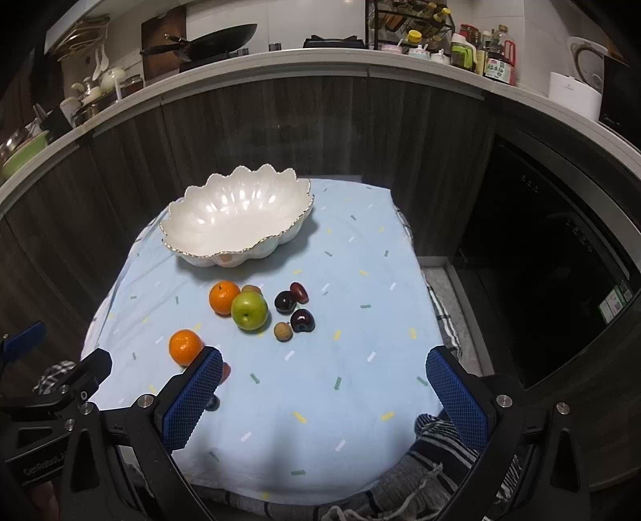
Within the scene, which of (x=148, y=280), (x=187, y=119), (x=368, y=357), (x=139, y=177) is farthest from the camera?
(x=139, y=177)

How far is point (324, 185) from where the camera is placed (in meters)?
0.549

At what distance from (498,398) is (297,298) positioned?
0.284 m

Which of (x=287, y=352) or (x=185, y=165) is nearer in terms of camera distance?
(x=287, y=352)

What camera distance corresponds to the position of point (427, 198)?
0.752 meters

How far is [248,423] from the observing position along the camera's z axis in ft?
0.723

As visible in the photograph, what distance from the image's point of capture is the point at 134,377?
24.0cm

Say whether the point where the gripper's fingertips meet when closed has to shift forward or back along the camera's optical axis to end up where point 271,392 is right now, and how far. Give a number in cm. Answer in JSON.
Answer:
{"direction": "forward", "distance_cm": 11.8}

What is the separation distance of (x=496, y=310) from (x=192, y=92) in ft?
3.586

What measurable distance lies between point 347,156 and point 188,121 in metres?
0.484

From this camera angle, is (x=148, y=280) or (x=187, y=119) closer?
(x=148, y=280)

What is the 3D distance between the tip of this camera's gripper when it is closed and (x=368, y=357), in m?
0.164

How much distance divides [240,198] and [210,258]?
0.225 meters

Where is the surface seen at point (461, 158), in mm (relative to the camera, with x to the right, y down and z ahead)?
(434, -369, 628)

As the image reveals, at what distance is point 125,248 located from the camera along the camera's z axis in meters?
0.811

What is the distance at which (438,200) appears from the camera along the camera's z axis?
2.476 ft

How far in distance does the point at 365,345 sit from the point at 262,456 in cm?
17.4

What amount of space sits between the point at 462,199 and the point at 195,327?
0.858 meters

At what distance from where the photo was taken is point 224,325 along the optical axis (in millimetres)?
308

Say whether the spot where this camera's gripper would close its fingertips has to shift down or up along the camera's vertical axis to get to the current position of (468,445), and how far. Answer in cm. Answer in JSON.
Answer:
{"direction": "down", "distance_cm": 2.3}

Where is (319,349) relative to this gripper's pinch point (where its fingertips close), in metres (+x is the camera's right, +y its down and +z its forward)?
(-0.007, 0.051, 0.155)

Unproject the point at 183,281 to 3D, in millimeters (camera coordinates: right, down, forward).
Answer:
(-230, 8, 360)

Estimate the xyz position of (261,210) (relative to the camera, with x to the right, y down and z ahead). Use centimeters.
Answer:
(-13.0, -13.5, 48.6)

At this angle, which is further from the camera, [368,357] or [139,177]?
[139,177]

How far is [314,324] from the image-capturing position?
302 millimetres

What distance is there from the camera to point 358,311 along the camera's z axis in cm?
31.8

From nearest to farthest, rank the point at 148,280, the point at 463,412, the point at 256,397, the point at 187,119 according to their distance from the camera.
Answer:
the point at 463,412 → the point at 256,397 → the point at 148,280 → the point at 187,119
